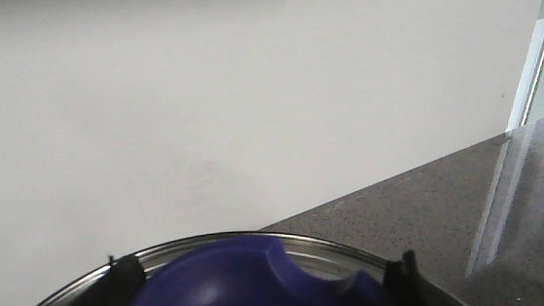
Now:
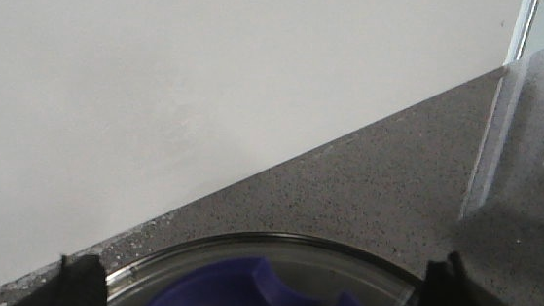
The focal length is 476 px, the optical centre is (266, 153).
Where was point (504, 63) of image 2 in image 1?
[506, 131]
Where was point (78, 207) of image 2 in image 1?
[108, 248]
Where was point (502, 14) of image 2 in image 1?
[503, 85]
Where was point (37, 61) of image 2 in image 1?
[88, 116]
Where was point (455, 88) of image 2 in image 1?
[460, 152]
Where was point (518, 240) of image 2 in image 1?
[518, 298]
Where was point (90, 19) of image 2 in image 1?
[136, 81]
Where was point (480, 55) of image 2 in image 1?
[482, 122]
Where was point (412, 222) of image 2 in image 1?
hidden
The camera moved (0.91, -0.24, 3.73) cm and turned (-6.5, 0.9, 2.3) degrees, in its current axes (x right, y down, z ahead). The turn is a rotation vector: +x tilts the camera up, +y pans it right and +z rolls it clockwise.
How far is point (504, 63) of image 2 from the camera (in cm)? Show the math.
Match in image 1: (506, 131)
Lens distortion: small
Without the rotation = (506, 131) rotated by (6.5, -0.9, -2.3) degrees = (498, 67)
Parallax in x = 498 - 504 = -6 px, too small to triangulate
Estimated depth ~ 66.8 cm
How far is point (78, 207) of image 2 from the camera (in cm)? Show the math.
Match in image 1: (108, 248)
Lens distortion: small
Without the rotation = (108, 248) rotated by (6.5, -0.9, -2.3) degrees = (105, 200)
Parallax in x = 105 - 78 = 27 px
Pixels from centre = 105 - 266 = -161 px
Depth = (focal length * move right - pixels from centre * move ahead) / parallax = (476 * 0.91 - (-161) * 3.73) / 27 = (433.16 - (-600.53)) / 27 = 1033.69 / 27 = 38.3 cm
